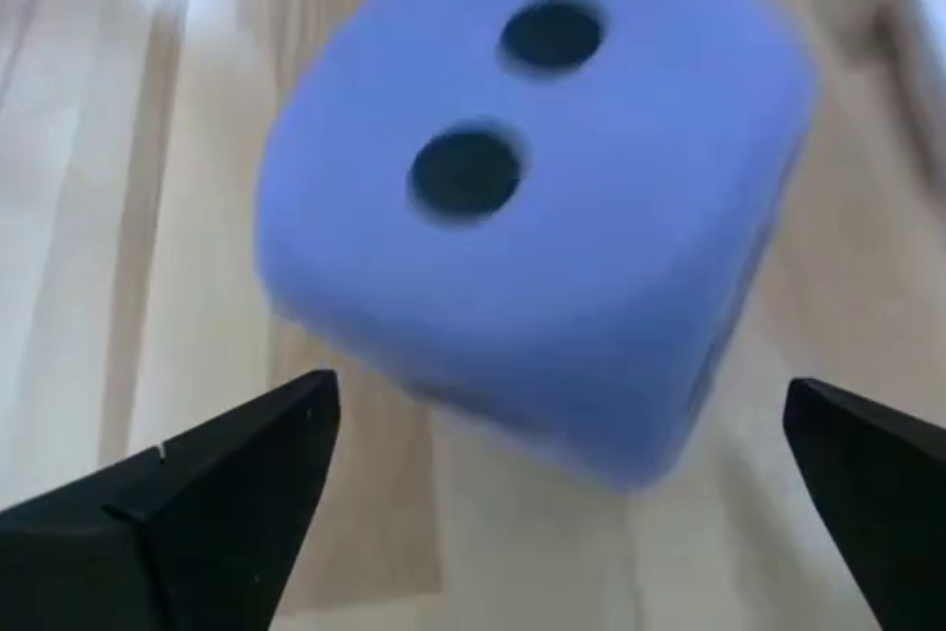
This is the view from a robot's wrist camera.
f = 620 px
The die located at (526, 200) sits 4.0 cm from the gripper's fingertips.
